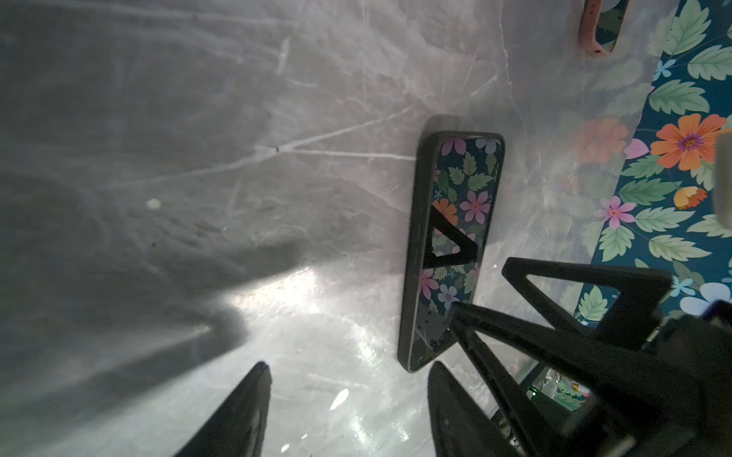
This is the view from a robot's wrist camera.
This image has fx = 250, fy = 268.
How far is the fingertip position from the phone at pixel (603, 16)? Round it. 0.33 m
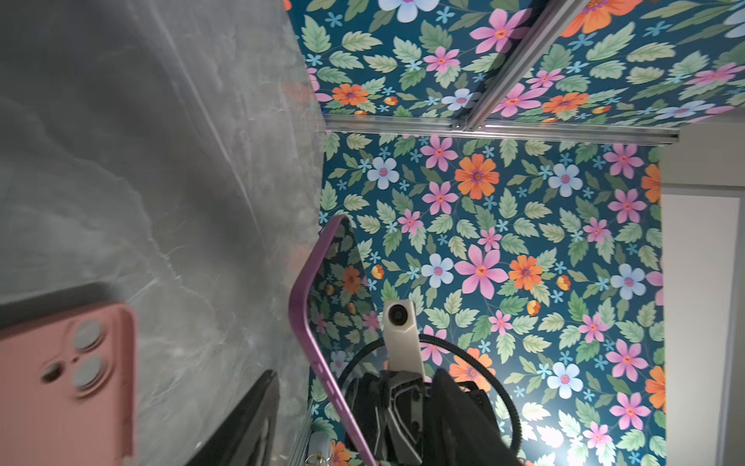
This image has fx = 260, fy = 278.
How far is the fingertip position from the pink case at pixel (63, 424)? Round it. 0.14 m
